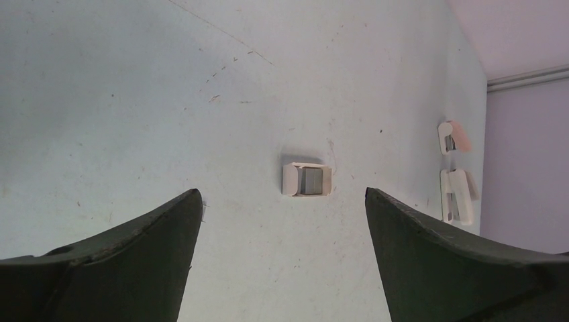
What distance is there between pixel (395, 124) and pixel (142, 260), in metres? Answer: 0.42
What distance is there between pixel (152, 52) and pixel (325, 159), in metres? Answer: 0.20
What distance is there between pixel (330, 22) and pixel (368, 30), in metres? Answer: 0.08
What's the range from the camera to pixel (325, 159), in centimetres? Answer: 33
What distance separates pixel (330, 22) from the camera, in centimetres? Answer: 35
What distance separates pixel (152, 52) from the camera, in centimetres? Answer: 21
